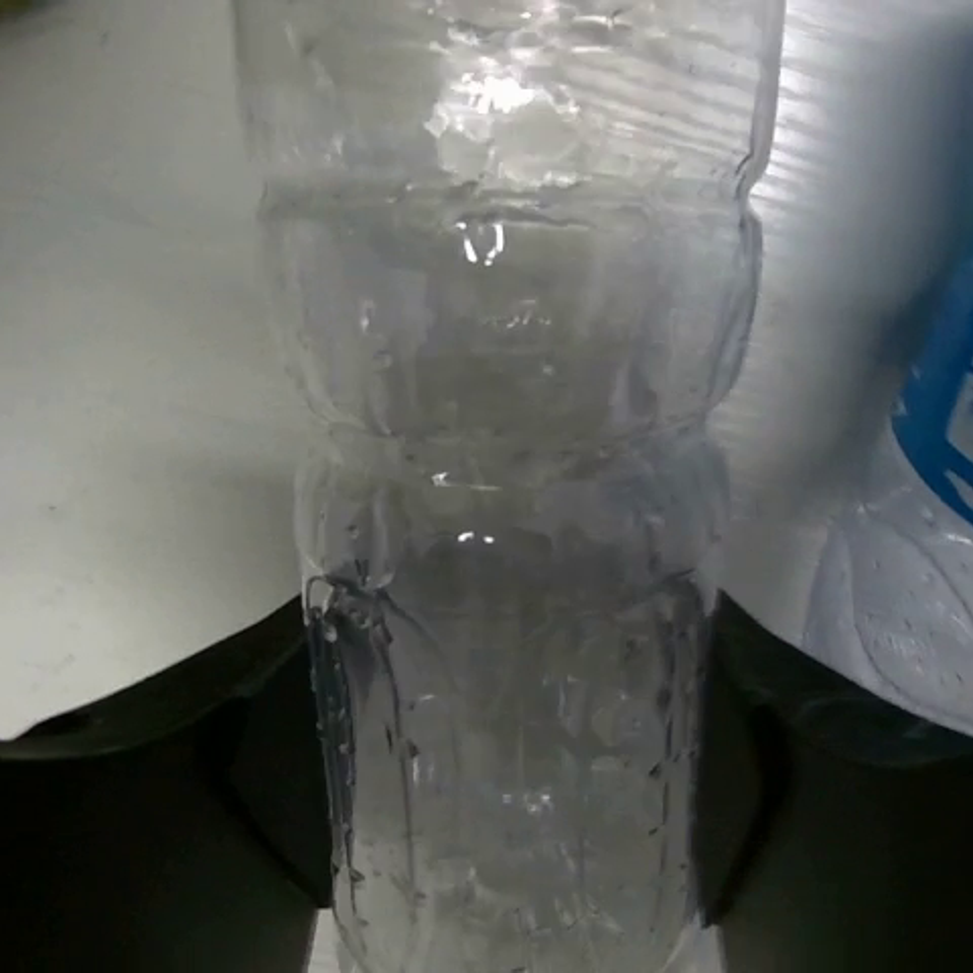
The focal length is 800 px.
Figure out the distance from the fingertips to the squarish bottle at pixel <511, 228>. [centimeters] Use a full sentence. The distance separating the squarish bottle at pixel <511, 228> from the fingertips is 6.3 cm.
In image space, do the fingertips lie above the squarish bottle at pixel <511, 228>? No.
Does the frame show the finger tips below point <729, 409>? Yes.
